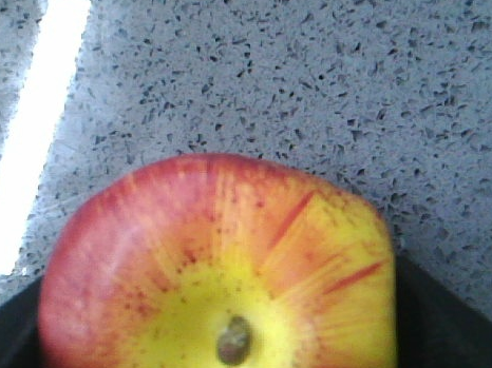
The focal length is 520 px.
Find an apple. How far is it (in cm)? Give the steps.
Position in the image: (216, 296)
Endpoints: (41, 292), (393, 292)
Span in pixels = 393 - 41 = 352 px
Real span ≈ 6.0 cm
Depth = focal length × real span / span in pixels = 520 × 6.0 / 352 = 8.9 cm
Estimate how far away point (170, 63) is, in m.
0.160
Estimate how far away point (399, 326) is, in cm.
9.5
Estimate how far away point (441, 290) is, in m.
0.096
